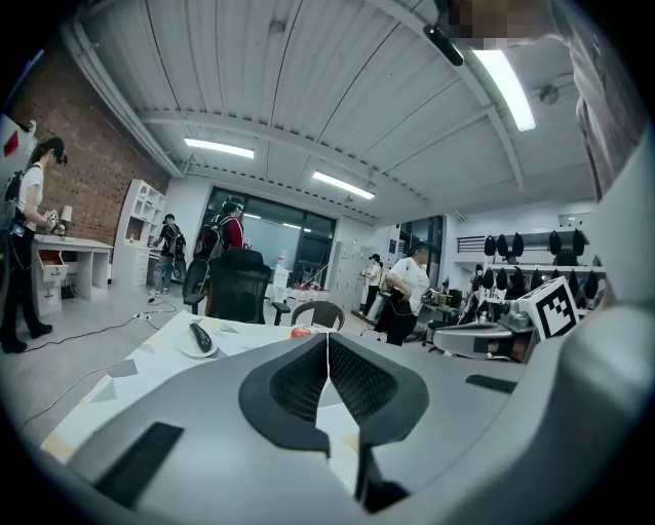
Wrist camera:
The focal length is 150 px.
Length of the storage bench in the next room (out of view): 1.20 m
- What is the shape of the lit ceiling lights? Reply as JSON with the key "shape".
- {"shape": "long rectangle"}
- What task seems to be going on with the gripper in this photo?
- The gripper is held open over a table with a few objects on it, perhaps about to pick one up.
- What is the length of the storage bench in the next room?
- The storage bench in the next room is 1.20 m long.
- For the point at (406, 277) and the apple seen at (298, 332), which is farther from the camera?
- The point at (406, 277) is the farther one.
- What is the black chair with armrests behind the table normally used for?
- It is normally used for sitting on, such as at a desk.
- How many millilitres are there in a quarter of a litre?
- 250 millilitres
